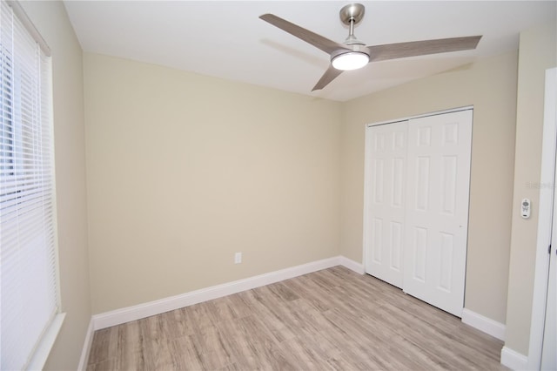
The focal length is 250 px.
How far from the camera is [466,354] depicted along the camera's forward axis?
204 cm

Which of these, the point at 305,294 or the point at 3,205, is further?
the point at 305,294

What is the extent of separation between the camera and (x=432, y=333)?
2285 mm

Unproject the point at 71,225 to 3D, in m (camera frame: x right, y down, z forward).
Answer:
(-1.41, 0.28, 1.68)

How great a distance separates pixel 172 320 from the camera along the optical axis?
248 centimetres

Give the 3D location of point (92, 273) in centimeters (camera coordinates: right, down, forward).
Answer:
(-172, 82, 229)

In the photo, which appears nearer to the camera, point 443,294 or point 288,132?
point 443,294

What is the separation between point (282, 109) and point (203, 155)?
126cm

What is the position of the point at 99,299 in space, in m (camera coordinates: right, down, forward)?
(-1.68, 1.07, 2.32)

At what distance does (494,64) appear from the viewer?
223cm

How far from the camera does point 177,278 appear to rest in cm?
268

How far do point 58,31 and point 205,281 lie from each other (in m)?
2.50

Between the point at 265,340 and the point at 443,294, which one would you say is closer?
the point at 265,340

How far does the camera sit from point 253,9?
1604 mm

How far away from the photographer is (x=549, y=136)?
1741 mm

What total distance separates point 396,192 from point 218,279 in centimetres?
247

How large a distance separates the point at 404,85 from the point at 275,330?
306 centimetres

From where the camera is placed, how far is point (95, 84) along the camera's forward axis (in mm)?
2221

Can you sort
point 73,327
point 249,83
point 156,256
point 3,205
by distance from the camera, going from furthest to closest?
point 249,83
point 156,256
point 73,327
point 3,205

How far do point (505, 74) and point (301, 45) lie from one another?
182cm

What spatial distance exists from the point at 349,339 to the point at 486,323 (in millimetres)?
1312

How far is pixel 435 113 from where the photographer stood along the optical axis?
2699 mm

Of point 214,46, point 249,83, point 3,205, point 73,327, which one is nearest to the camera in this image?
point 3,205
